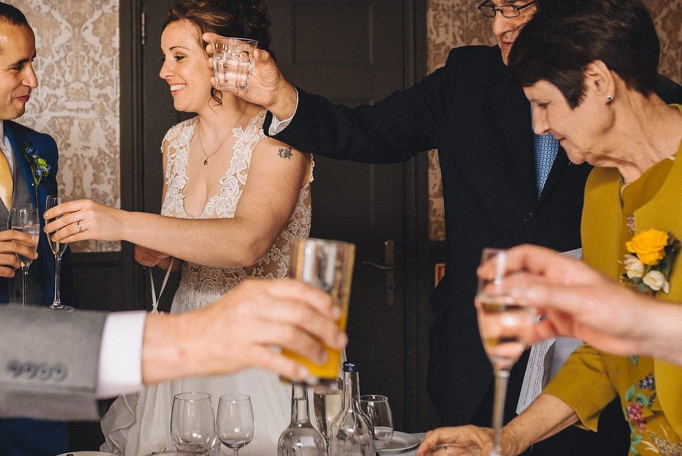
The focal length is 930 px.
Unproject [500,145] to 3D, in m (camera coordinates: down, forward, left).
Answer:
(-0.24, 2.72, -0.46)

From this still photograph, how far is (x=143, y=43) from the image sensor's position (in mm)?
4478

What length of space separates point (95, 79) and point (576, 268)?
360 cm

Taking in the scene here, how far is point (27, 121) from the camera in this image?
4.38 m

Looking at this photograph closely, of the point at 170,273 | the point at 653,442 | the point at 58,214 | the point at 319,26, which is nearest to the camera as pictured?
the point at 653,442

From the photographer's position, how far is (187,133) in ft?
10.5

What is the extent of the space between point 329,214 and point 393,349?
30.0 inches

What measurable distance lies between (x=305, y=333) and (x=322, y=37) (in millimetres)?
3719

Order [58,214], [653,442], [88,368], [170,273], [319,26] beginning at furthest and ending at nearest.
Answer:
[319,26]
[170,273]
[58,214]
[653,442]
[88,368]

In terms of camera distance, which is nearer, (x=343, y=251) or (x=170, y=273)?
(x=343, y=251)

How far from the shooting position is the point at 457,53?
9.51 feet

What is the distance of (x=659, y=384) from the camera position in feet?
5.83

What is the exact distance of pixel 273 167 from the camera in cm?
280

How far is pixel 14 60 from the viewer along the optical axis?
2865 millimetres

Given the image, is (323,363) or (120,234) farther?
(120,234)

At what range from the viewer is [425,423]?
192 inches

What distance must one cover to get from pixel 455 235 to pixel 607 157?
0.96 meters

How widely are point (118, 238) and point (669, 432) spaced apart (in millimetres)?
1409

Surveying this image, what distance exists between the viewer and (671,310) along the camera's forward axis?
4.09 ft

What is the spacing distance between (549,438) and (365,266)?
2.20 metres

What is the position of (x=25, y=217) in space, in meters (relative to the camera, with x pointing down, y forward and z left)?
(-0.03, 2.34, 0.81)

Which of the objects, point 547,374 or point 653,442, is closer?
point 653,442

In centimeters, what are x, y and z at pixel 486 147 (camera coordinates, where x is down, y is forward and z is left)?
(-24, 273, -42)
